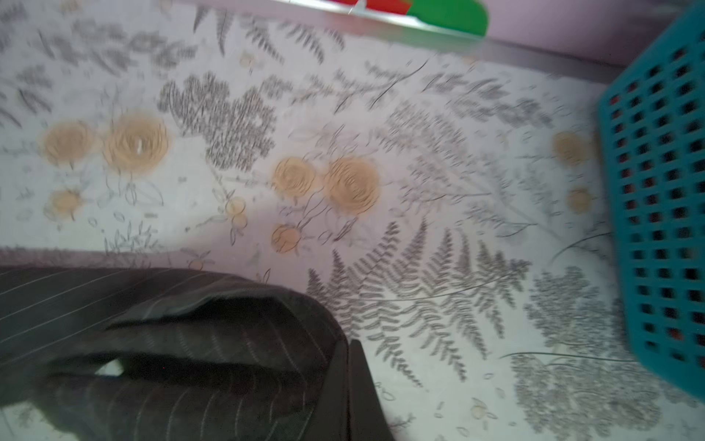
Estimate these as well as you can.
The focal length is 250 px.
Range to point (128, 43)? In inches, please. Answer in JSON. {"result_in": 7.0}
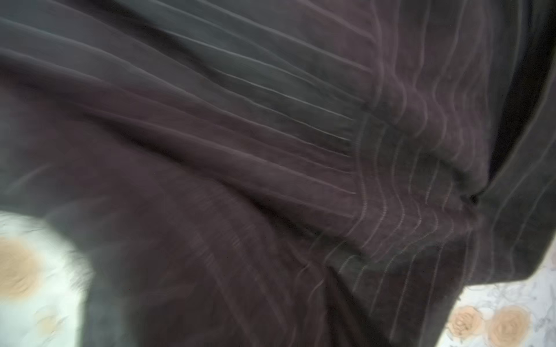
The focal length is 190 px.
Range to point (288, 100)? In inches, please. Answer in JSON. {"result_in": 3.6}
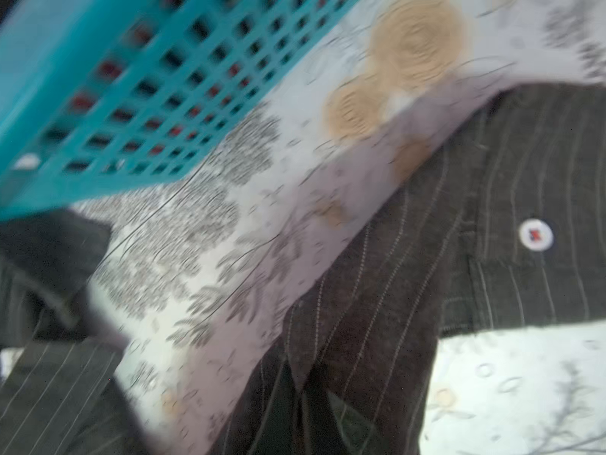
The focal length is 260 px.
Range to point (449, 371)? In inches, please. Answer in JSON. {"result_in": 4.9}
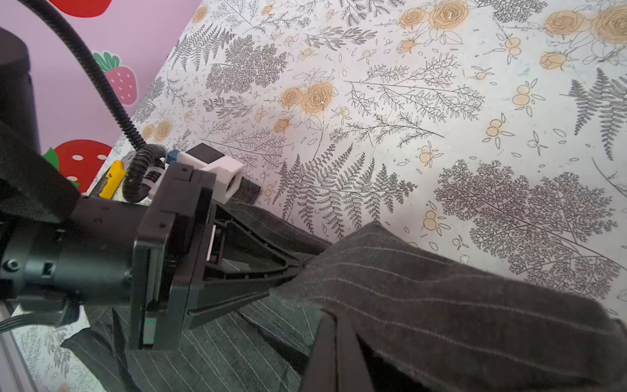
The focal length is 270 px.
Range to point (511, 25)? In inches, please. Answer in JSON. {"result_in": 9.7}
